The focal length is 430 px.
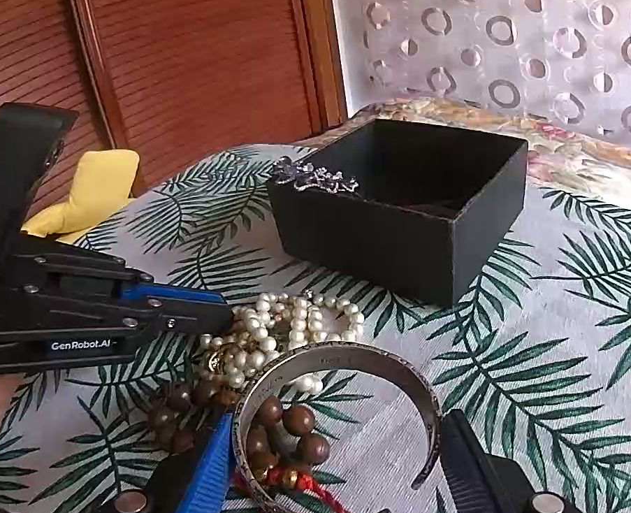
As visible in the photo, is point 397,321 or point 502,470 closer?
point 502,470

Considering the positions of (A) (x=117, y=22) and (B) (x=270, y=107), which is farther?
(B) (x=270, y=107)

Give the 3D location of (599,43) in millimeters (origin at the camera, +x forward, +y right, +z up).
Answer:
(1405, 1195, 980)

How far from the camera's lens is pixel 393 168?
0.34 m

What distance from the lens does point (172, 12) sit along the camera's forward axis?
89.8 cm

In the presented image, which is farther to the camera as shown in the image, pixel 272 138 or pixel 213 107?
pixel 272 138

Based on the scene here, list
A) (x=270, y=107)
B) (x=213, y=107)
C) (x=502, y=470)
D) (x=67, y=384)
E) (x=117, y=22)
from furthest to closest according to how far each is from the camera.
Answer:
(x=270, y=107)
(x=213, y=107)
(x=117, y=22)
(x=67, y=384)
(x=502, y=470)

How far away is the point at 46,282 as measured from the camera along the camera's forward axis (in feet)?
0.64

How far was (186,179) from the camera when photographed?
467 mm

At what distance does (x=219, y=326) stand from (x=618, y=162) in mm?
1217

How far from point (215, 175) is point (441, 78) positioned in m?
1.89

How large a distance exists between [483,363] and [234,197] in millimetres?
280

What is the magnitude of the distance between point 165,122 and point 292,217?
0.85 meters

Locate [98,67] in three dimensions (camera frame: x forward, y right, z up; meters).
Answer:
(0.791, -0.471, 0.425)

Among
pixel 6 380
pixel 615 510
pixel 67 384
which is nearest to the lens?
pixel 615 510

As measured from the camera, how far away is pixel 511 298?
222mm

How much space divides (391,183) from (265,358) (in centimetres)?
19.8

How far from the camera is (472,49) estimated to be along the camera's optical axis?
1807mm

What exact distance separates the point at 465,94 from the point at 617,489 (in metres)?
2.15

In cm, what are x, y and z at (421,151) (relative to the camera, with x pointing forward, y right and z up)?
(31.7, 8.0, 8.2)

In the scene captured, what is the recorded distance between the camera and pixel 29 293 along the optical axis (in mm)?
155

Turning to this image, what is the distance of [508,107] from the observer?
1862mm

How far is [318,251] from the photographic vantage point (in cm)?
27.0
